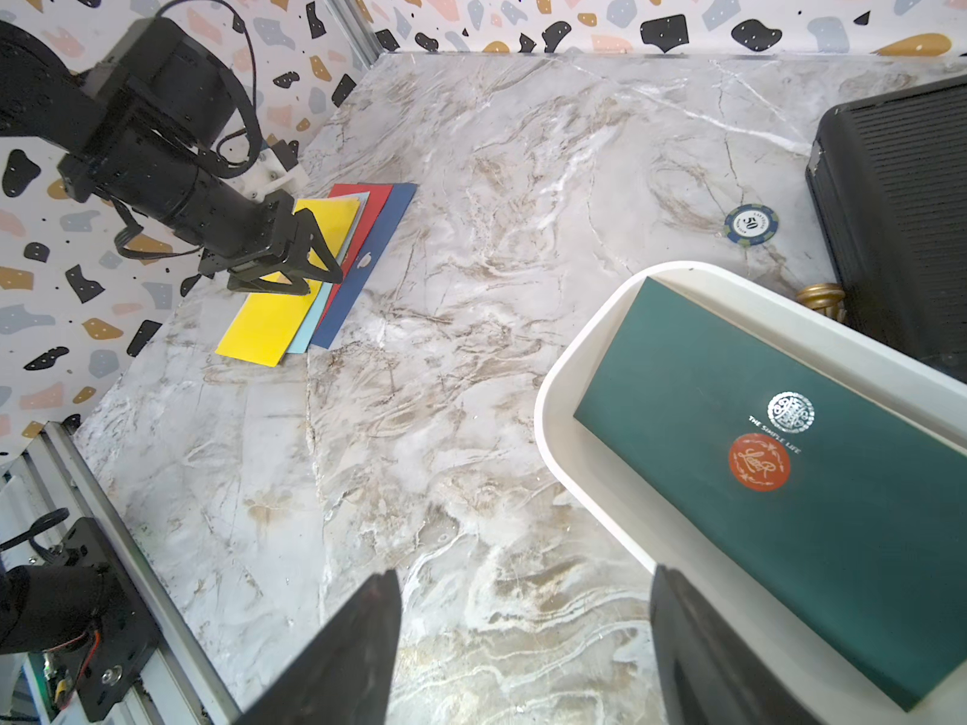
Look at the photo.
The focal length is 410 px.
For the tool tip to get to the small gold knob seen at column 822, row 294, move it 7.8 in right, 0.1 in up and 8.0 in forward.
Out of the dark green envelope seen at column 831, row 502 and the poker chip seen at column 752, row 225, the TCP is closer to the dark green envelope.
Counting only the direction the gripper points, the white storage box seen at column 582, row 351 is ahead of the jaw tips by 7.4 in.
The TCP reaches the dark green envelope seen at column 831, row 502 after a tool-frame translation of 6.1 in right, 2.6 in down and 3.7 in forward.
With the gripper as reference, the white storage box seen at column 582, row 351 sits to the right.
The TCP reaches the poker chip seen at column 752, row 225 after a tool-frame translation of 7.4 in right, 1.2 in up and 11.4 in forward.
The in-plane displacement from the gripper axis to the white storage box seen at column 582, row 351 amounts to 1.5 in right and 1.2 in down.
